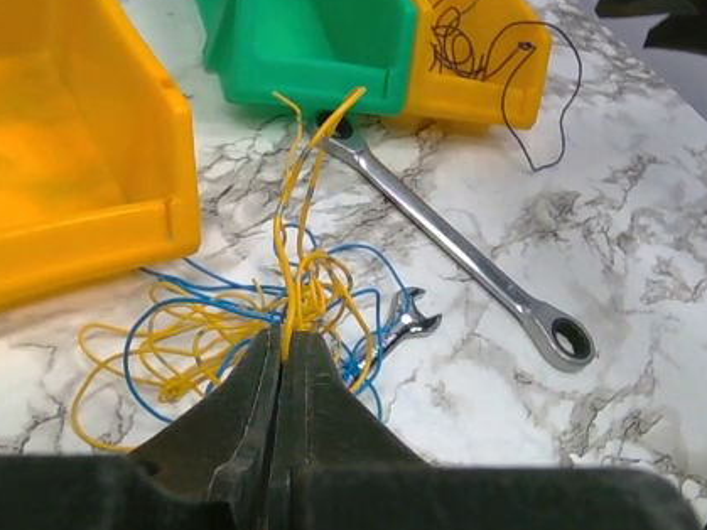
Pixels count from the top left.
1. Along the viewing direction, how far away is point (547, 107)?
Close to 23.3 inches.
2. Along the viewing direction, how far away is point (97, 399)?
Close to 10.8 inches.
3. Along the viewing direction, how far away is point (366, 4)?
Close to 18.0 inches.
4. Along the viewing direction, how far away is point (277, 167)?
Close to 15.8 inches.
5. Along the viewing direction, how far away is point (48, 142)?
Close to 13.2 inches.
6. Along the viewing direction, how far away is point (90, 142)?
Close to 13.7 inches.
